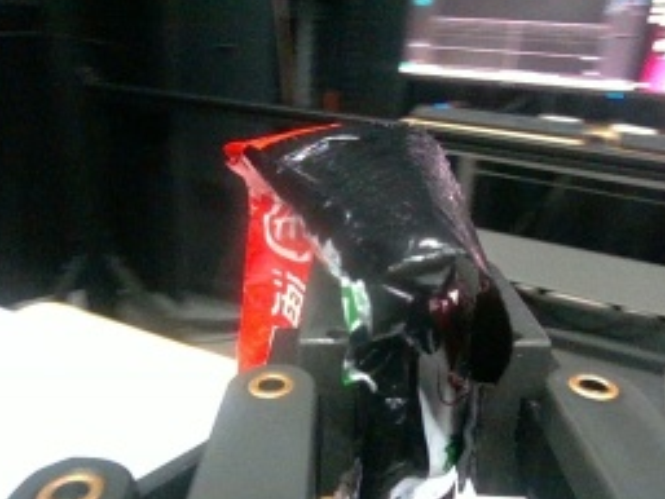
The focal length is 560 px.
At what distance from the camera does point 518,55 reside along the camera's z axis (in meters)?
1.530

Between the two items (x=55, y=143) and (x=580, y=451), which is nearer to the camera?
(x=580, y=451)

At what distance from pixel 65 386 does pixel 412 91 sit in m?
1.354

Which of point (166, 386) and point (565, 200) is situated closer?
point (166, 386)

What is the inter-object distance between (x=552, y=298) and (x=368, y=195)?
2.299 metres

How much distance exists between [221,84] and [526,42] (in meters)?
0.836

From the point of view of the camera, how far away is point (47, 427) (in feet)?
1.728

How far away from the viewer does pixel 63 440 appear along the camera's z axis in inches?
20.22

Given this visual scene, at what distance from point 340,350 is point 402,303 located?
0.035 ft

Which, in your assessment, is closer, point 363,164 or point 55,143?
point 363,164

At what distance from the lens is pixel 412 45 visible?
162.8 centimetres

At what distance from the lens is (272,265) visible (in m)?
0.130

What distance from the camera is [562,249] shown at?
1706mm

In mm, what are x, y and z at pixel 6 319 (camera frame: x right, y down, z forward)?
(-404, 87, 700)

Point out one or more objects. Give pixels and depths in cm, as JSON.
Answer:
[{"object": "crumpled packet", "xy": [379, 303], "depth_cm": 7.6}]

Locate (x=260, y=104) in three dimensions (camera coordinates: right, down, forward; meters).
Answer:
(-0.159, -0.320, 1.264)

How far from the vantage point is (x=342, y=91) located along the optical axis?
178.4 centimetres

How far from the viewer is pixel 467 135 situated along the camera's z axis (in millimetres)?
1125
